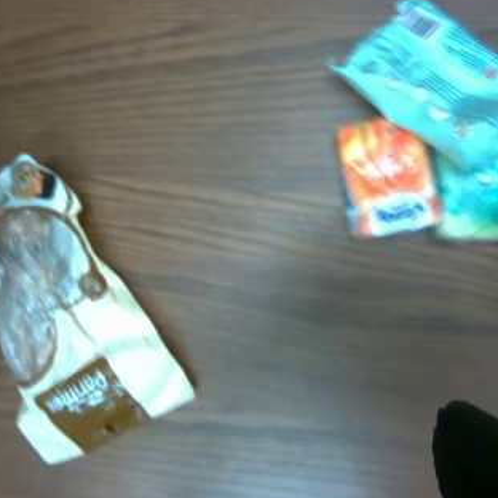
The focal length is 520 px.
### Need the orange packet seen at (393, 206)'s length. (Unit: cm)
7.4 cm

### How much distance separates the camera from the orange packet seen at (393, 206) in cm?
32.8 cm

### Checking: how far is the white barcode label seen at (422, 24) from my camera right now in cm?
32.3 cm

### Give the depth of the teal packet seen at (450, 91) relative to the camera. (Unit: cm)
30.3 cm

